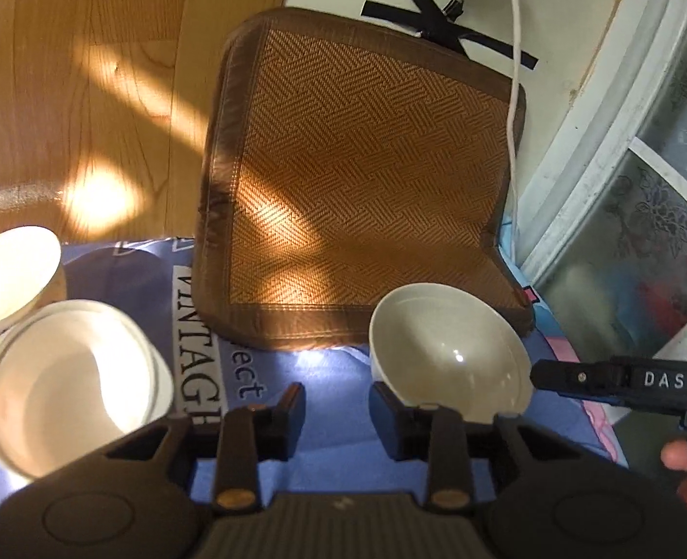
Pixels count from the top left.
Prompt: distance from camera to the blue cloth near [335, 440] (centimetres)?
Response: About 22.4 centimetres

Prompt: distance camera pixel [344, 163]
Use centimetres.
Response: About 36.6 centimetres

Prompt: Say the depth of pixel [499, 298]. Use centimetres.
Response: About 38.5 centimetres

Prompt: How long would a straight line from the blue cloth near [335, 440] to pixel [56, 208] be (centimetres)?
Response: About 37.0 centimetres

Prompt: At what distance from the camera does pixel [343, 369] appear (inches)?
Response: About 10.6 inches

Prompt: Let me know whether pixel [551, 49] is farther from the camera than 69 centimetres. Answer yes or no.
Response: No

